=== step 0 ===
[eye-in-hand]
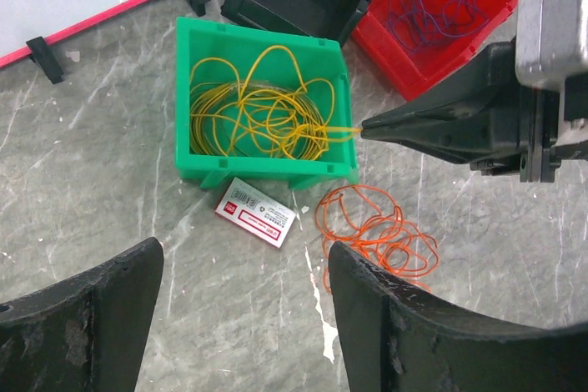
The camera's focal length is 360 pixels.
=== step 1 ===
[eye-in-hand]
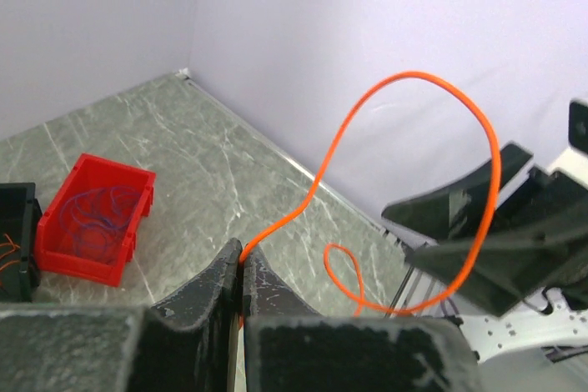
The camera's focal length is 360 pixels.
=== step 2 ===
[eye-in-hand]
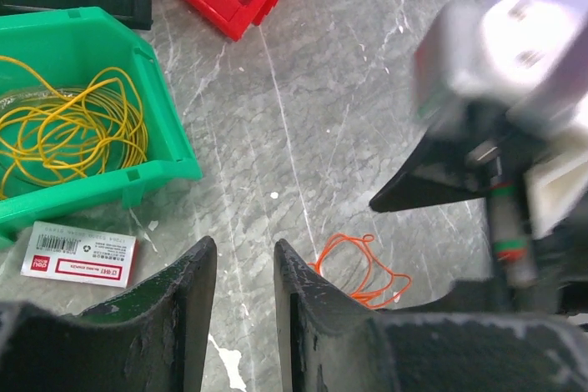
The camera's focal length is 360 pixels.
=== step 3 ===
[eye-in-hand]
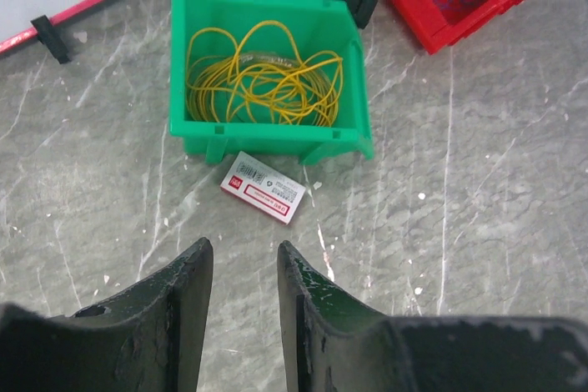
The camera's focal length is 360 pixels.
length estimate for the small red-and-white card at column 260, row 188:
6.9 centimetres
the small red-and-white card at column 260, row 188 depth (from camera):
32.0 centimetres
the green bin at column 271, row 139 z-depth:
26.6 centimetres
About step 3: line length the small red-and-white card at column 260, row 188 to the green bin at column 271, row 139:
6.5 centimetres
